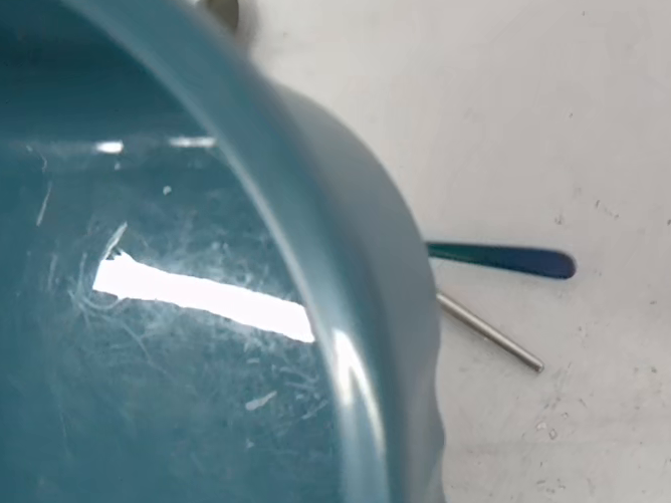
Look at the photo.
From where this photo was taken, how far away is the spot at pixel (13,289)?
0.152 metres

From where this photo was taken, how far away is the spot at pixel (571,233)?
0.256 metres

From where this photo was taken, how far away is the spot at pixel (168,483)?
0.147 metres

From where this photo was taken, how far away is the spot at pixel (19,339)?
0.154 metres

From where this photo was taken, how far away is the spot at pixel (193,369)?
0.141 metres

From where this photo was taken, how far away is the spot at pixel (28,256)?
0.149 metres

